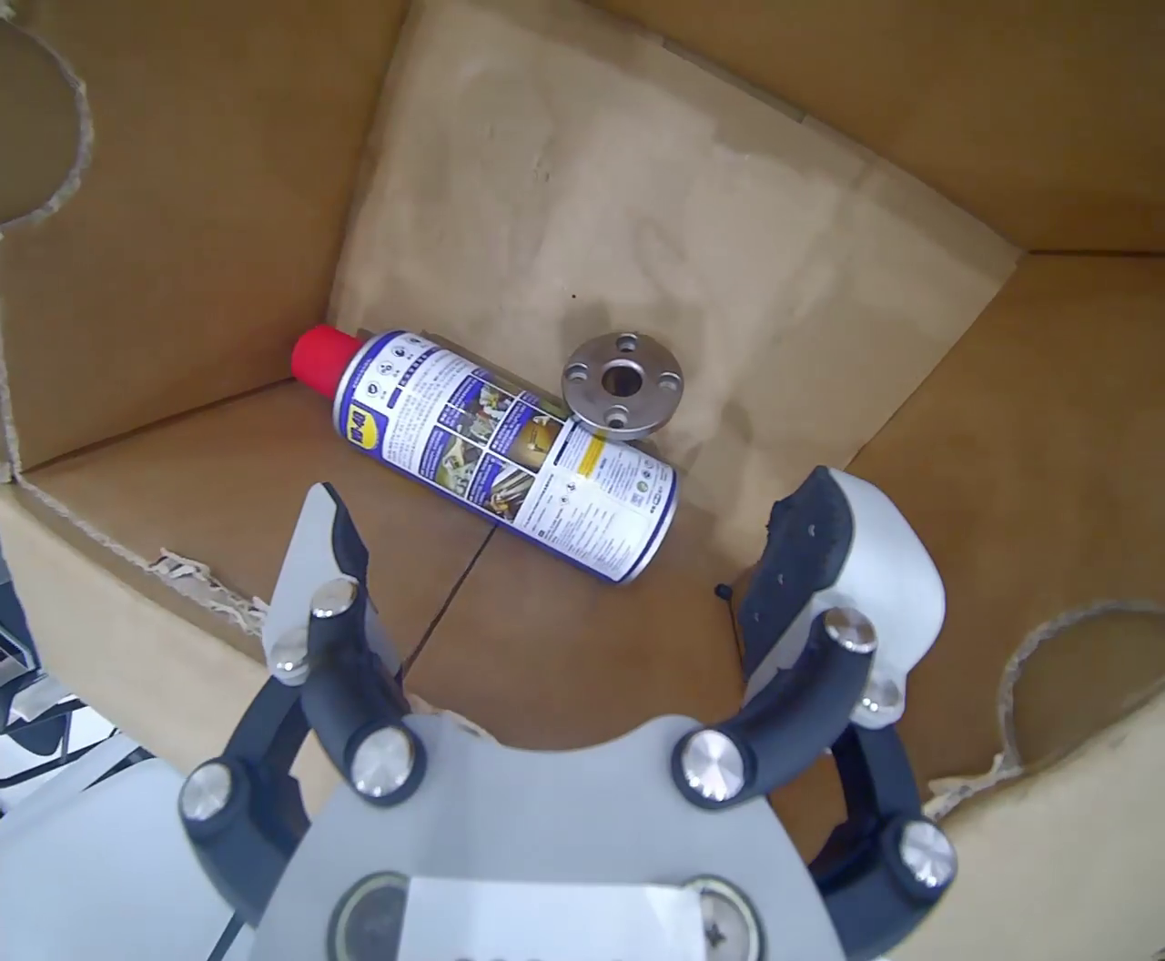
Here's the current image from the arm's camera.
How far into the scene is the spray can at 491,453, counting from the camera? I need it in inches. 7.3 inches.
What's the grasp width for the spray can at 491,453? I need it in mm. 59 millimetres.
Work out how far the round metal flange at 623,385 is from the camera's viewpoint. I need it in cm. 20.4 centimetres.
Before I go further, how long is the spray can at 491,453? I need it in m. 0.190 metres.
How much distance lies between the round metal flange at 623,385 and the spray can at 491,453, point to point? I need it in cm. 7.0 centimetres.
